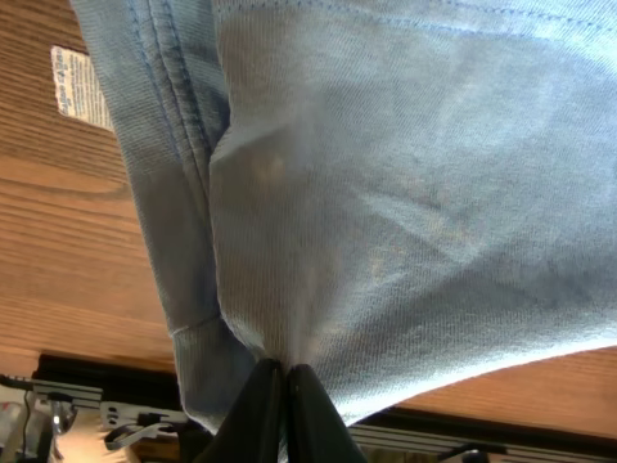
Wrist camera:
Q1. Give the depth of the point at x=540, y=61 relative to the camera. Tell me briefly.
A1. Measured from the camera, the point at x=540, y=61 is 13.6 cm away.

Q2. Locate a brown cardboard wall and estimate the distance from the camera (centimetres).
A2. This image doesn't seem to have a brown cardboard wall in it.

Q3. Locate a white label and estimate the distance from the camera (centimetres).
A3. x=73, y=84, 14.0 cm

